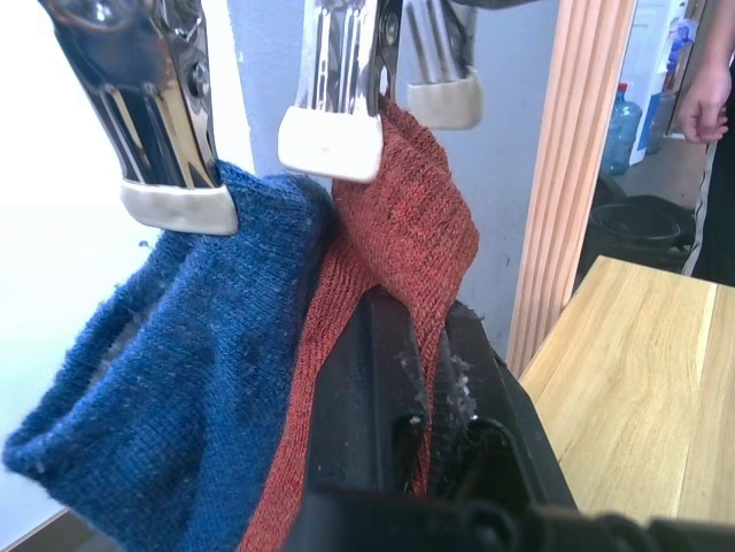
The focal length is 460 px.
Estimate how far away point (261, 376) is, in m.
0.086
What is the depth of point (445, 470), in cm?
6.3
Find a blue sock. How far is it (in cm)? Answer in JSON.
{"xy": [152, 436], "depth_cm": 8.0}
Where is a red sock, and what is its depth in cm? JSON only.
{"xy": [407, 238], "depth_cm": 7.5}
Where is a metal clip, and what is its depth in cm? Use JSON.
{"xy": [335, 102], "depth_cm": 7.6}
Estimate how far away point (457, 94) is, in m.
0.138
